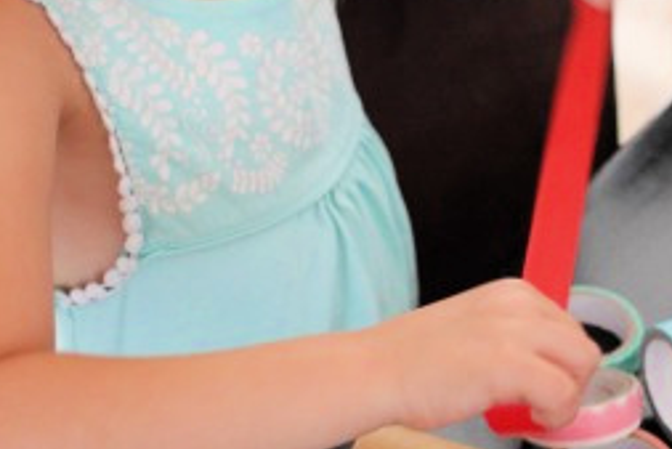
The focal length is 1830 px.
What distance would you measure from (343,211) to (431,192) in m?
0.19

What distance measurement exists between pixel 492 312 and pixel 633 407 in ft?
0.25

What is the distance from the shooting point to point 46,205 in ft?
2.57

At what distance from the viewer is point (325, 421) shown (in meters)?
0.73

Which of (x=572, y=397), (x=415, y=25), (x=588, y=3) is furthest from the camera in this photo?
(x=415, y=25)

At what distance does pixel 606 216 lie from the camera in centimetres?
89

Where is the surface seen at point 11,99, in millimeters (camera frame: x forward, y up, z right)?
(810, 54, -140)

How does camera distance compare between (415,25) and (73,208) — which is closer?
(73,208)

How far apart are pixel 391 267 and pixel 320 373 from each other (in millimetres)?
365

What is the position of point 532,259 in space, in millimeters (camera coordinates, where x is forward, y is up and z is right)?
(786, -15, 85)

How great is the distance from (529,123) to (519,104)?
0.9 inches

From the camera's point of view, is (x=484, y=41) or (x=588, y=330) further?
(x=484, y=41)

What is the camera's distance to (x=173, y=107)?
0.94 metres

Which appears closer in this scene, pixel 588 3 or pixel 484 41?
pixel 588 3

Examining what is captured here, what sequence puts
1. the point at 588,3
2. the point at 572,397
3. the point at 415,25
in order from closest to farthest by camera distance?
1. the point at 572,397
2. the point at 588,3
3. the point at 415,25

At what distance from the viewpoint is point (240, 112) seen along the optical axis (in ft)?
3.22

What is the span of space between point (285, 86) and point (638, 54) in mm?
1316

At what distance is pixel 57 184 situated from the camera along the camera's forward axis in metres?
0.92

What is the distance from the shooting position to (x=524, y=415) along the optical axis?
0.76 m

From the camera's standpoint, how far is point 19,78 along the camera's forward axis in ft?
2.71

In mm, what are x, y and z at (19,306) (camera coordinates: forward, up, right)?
(740, -33, -125)

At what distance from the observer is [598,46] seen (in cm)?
89
